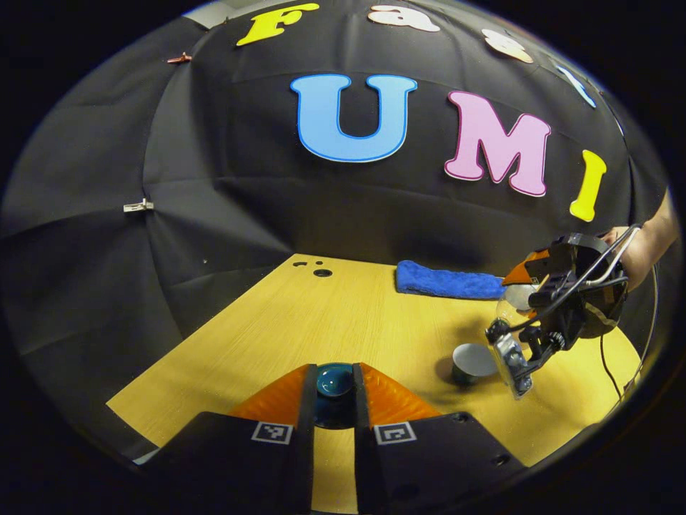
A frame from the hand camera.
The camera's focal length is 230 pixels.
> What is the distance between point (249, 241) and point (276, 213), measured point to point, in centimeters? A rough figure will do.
15 centimeters
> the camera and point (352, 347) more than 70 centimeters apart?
no
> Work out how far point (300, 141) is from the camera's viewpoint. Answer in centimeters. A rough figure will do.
54 centimeters
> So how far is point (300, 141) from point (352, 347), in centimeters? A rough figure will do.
58 centimeters
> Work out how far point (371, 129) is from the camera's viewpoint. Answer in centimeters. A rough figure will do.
50 centimeters
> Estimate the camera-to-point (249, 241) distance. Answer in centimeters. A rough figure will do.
71 centimeters
